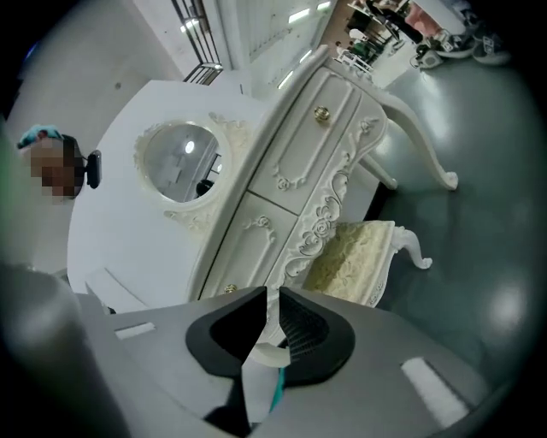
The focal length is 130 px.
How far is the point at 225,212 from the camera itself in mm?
239

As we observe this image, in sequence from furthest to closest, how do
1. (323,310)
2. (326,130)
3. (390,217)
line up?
(390,217) > (326,130) > (323,310)

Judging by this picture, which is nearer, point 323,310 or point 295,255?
point 323,310

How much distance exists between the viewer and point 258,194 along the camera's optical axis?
0.827ft

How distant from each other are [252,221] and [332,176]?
19.4cm

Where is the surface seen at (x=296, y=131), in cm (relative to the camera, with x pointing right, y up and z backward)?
(4.5, 18.4, -22.6)

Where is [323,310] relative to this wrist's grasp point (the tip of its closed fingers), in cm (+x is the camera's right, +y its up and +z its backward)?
(3.6, 0.2, 4.2)

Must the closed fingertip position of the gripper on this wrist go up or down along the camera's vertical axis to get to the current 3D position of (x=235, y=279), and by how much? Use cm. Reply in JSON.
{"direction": "down", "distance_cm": 6.7}

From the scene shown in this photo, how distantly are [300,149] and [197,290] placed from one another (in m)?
0.371

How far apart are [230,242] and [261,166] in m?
0.165

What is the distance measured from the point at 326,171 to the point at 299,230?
13.7cm

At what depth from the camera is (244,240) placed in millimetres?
259

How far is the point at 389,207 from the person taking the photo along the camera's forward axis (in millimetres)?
609

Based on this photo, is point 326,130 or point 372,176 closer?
point 326,130

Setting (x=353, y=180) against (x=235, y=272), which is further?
(x=353, y=180)

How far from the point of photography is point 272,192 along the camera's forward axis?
0.831ft

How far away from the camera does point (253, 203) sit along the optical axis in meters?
0.254

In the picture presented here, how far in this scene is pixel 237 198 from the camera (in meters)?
0.243

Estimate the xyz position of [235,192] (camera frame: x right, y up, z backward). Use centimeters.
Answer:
(-7.3, 5.9, -23.6)

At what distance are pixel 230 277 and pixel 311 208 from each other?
22.6 centimetres

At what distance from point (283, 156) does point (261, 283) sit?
10.56 inches

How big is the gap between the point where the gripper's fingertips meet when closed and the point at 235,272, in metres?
0.177

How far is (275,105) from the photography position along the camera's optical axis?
0.661ft

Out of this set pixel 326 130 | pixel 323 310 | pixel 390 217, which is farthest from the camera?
pixel 390 217

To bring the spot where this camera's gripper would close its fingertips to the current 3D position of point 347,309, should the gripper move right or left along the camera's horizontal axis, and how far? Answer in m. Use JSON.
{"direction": "right", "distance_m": 0.051}

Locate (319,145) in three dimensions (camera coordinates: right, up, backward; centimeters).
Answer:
(9.3, 15.9, -23.6)

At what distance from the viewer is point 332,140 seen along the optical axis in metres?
0.233
